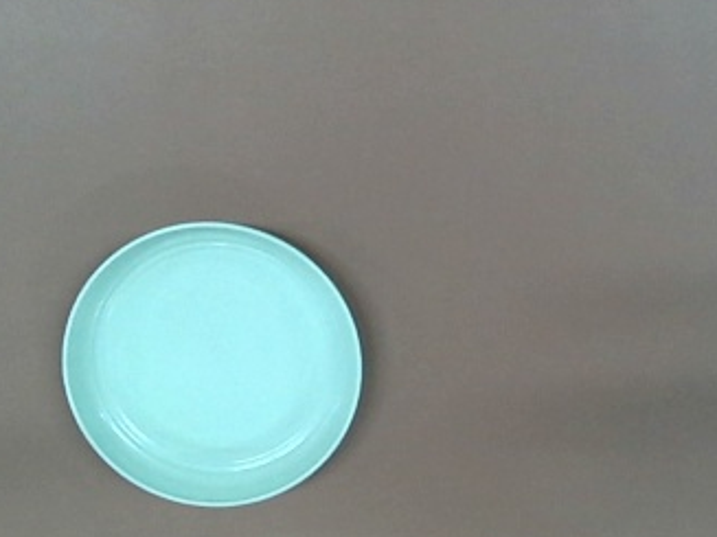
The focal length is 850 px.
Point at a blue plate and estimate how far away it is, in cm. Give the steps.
Pixel: (213, 353)
Endpoints: (64, 363), (360, 363)
Apparent span = 360 - 64 = 296 px
Physical span ≈ 19.8 cm
Distance from the camera = focal length × physical span / apparent span = 850 × 19.8 / 296 = 56.9 cm
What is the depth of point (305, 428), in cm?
58.8
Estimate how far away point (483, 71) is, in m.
0.548
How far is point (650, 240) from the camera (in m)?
0.571
